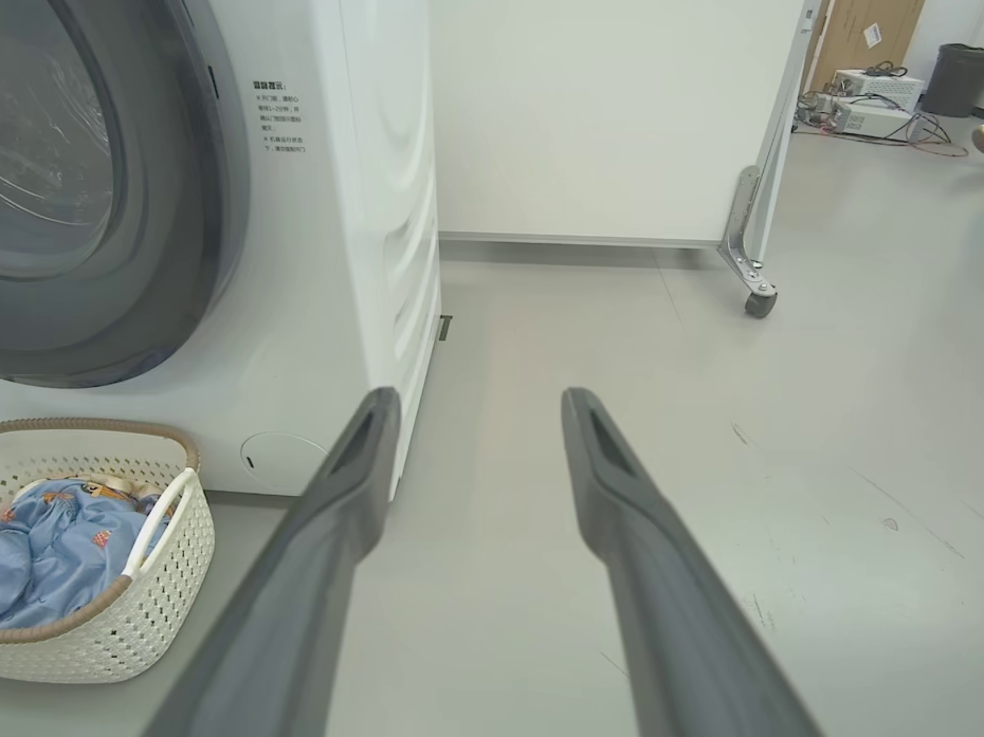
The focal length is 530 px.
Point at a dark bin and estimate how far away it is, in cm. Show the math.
Location: (965, 67)
Edge pixels: (933, 71), (983, 88)
Apparent size = √((983 − 933)² + (88 − 71)²) = 53 px
True size ≈ 23.5 cm
Distance from the camera = focal length × true size ÷ apparent size = 530 × 23.5 ÷ 53 = 235.0 cm
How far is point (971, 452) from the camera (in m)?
0.711
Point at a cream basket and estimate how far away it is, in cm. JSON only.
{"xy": [105, 643], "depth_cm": 43.2}
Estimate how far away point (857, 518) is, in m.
0.632
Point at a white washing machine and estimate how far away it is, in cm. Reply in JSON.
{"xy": [53, 194], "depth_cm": 45.8}
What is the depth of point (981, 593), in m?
0.547
